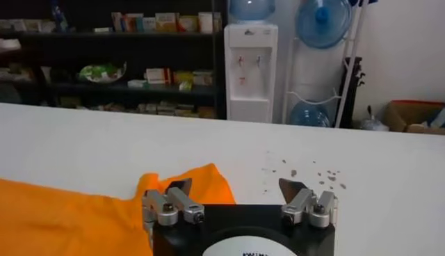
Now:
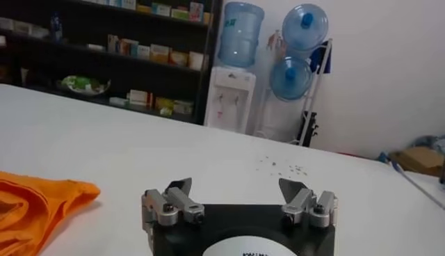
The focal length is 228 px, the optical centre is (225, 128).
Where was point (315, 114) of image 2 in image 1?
[360, 59]
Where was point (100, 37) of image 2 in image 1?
[106, 17]
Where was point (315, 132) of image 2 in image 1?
[361, 81]
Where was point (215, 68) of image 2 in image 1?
[228, 27]
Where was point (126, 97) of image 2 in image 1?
[143, 78]
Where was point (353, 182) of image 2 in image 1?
[428, 191]
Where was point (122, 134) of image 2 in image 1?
[92, 153]
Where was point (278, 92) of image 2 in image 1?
[309, 41]
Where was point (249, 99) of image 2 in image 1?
[273, 57]
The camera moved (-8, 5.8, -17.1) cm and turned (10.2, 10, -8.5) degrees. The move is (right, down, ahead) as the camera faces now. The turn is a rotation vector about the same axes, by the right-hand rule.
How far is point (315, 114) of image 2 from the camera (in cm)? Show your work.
Same point in image 1: (360, 59)
Lens distortion: small
Corrected for the turn = (360, 59) rotated by (-10.2, -10, 8.5) degrees = (313, 121)
Shift in y = 121 - 114 = 7 px, too small to triangulate
Depth: about 182.0 cm
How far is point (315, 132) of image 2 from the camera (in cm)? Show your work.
Same point in image 1: (361, 81)
Lens distortion: small
Corrected for the turn = (361, 81) rotated by (-10.2, -10, 8.5) degrees = (312, 140)
Shift in y = 140 - 132 = 8 px, too small to triangulate
Depth: about 186.9 cm
